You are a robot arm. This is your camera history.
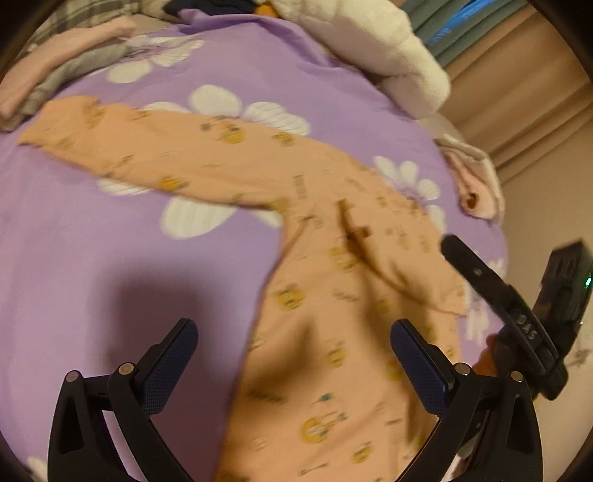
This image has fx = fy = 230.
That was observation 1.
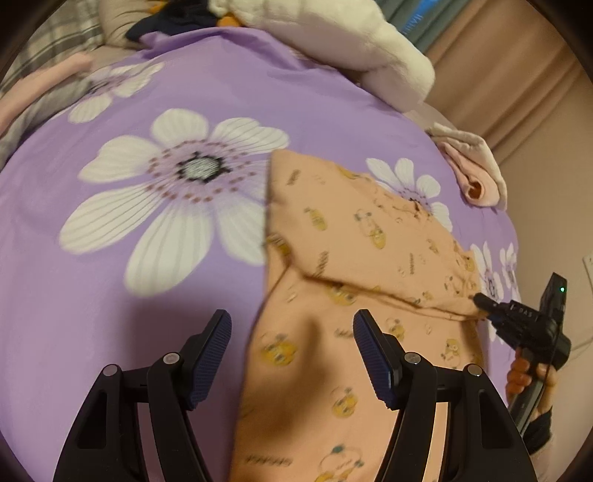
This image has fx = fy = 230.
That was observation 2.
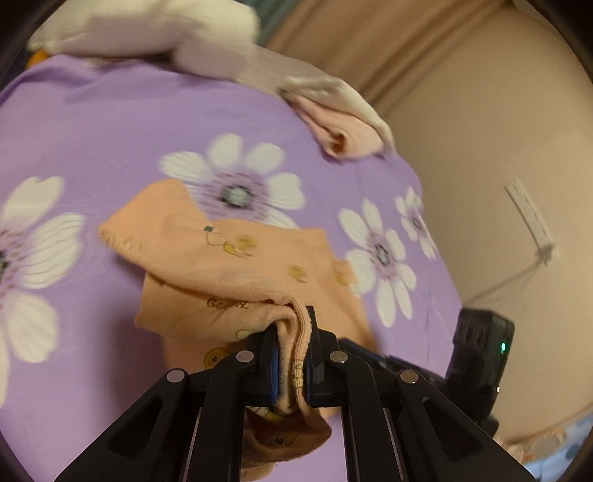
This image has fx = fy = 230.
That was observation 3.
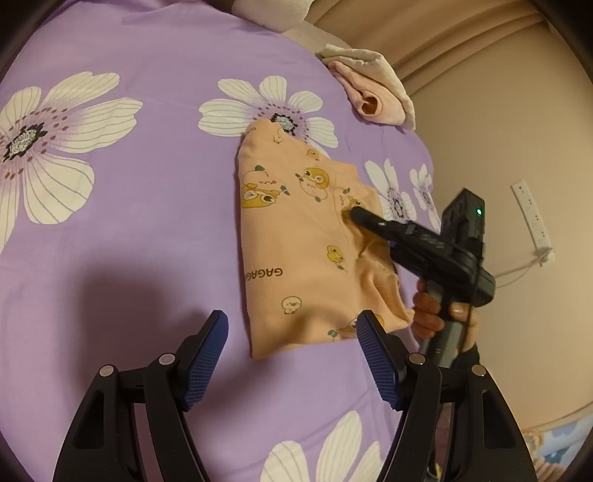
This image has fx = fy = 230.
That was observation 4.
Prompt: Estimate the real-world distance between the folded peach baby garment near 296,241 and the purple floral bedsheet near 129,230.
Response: 13cm

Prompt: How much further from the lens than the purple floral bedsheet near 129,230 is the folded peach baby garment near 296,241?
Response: 5cm

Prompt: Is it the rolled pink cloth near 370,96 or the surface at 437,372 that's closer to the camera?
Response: the surface at 437,372

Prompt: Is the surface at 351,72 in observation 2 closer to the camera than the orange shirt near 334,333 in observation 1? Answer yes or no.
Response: no

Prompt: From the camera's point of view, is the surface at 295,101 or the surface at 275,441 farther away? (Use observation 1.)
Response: the surface at 295,101

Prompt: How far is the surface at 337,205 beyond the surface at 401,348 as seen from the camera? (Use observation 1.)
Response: 15cm

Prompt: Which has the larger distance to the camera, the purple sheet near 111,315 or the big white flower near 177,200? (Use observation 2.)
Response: the big white flower

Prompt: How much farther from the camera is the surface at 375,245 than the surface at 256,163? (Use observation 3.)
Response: 8cm

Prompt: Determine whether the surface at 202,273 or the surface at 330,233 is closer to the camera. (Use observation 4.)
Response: the surface at 202,273

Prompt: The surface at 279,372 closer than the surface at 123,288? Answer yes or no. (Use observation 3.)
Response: yes

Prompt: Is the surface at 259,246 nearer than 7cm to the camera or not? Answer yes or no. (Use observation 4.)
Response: no

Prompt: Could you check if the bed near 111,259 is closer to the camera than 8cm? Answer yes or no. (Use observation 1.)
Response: no

